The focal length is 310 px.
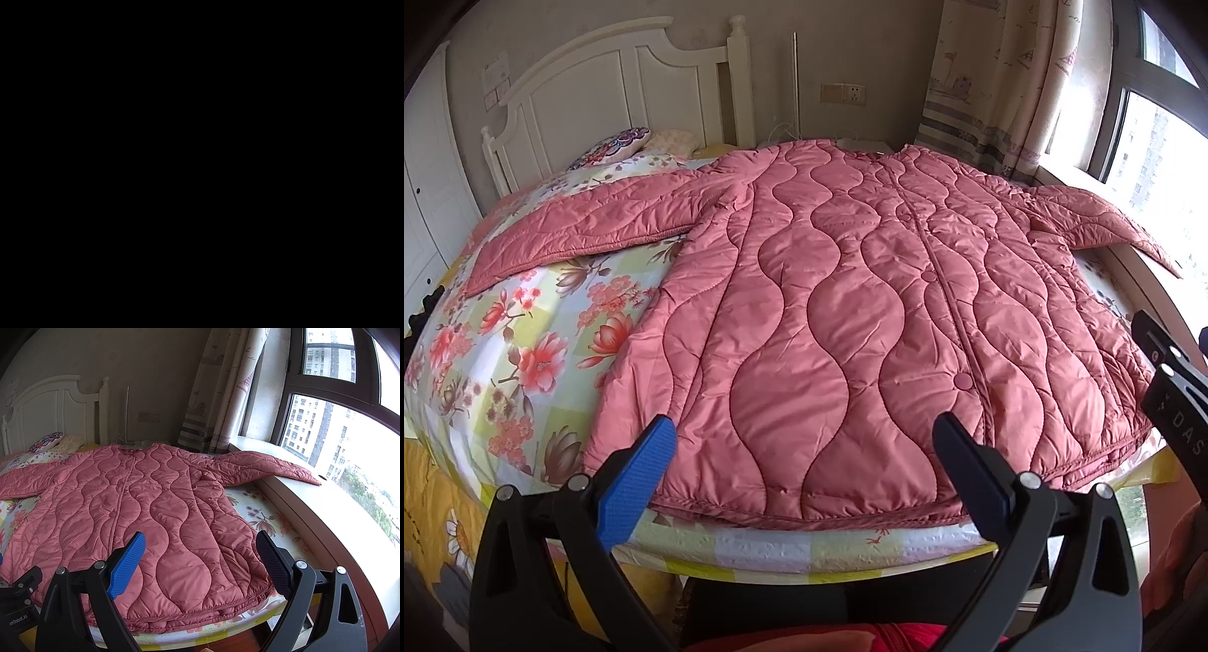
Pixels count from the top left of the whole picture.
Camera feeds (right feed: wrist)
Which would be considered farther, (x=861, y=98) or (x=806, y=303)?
(x=861, y=98)

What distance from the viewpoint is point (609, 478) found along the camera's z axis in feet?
0.217

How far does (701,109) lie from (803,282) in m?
1.168

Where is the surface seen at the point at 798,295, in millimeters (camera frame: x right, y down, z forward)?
(-4, -30, 262)

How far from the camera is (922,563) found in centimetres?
16.3

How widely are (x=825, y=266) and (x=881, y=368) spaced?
0.383ft

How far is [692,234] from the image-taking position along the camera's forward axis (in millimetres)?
314

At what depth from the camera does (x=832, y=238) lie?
1.040 feet

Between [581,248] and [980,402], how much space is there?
45.4cm

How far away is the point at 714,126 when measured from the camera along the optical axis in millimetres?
1030

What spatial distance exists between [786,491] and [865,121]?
1327 mm

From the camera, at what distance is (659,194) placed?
379mm

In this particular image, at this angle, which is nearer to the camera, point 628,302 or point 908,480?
point 908,480

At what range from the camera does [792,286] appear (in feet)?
0.877

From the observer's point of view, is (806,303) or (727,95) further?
(727,95)

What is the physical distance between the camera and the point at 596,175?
0.446 meters

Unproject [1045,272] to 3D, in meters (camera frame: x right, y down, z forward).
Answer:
(0.293, -0.070, 0.288)
